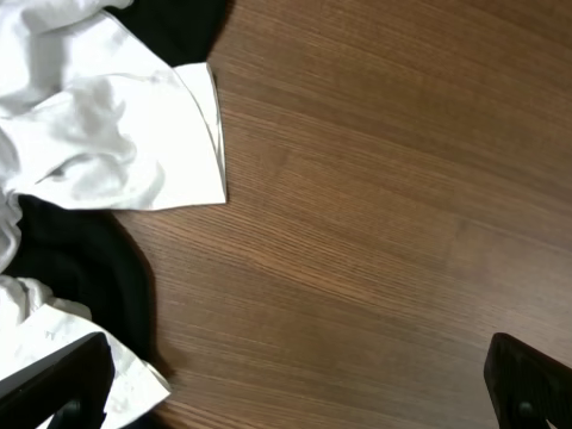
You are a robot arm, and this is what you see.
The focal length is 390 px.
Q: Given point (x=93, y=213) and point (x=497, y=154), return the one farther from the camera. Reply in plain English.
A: Point (x=497, y=154), it's more distant.
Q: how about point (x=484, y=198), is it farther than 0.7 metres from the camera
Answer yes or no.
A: no
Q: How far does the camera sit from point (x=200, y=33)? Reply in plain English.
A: Looks like 0.302 metres.
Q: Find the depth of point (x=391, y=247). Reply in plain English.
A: Point (x=391, y=247) sits about 0.327 metres away.
